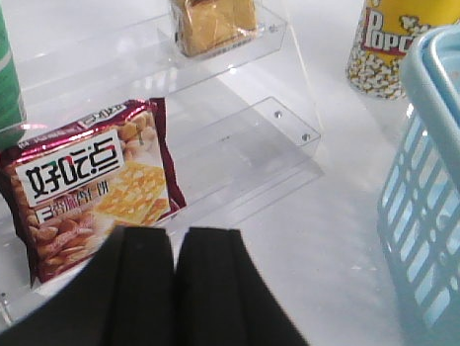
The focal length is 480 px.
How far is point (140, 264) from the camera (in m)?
0.097
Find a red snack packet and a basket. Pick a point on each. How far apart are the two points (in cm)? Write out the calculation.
Red snack packet: at (99, 173), depth ≈ 37.9 cm
Basket: at (436, 196), depth ≈ 35.0 cm
Offset in the image plane ≈ 24.8 cm
Depth offset = 37.9 - 35.0 = 2.9 cm
Straight-line distance = √(offset in the image plane² + depth offset²) = √(24.8² + 2.9²) = 25.0 cm
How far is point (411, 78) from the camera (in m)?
0.343
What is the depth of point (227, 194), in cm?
49.2
